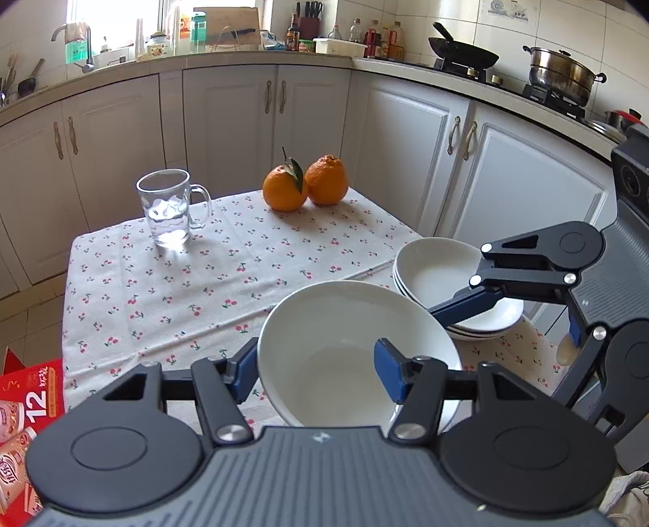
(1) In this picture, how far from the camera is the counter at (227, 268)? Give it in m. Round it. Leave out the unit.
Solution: 0.39
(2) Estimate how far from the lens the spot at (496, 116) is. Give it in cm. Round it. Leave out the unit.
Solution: 74
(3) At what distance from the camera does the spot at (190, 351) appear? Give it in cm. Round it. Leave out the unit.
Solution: 28
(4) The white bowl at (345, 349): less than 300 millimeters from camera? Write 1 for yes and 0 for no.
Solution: 1
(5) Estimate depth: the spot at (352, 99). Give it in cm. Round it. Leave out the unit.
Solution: 123
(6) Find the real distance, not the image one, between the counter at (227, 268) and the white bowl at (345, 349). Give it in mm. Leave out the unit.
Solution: 253
